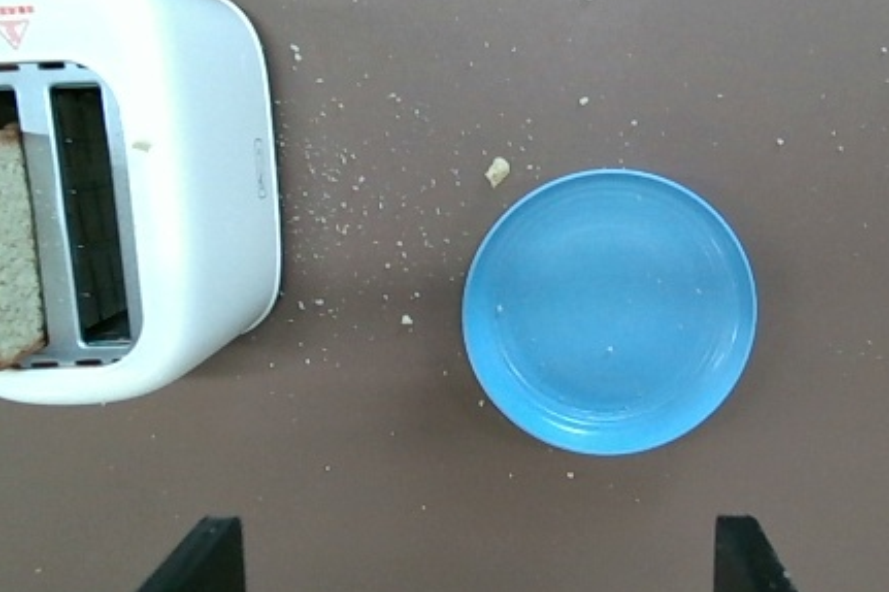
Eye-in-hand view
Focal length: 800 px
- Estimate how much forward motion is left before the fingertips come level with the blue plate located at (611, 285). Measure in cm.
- About 38.9 centimeters, forward only.
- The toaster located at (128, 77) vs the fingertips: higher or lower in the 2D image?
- The toaster located at (128, 77) is higher in the 2D image.
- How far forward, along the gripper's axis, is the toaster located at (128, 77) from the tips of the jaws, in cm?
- 22.0 centimeters in the pointing direction.
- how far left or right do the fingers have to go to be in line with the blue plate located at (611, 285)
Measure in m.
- It comes to 0.064 meters to the right.
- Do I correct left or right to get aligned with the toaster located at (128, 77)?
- Easy: left.
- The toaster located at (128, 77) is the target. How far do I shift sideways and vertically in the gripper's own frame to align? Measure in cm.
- Shift 18.0 centimeters to the left and 11.6 centimeters up.
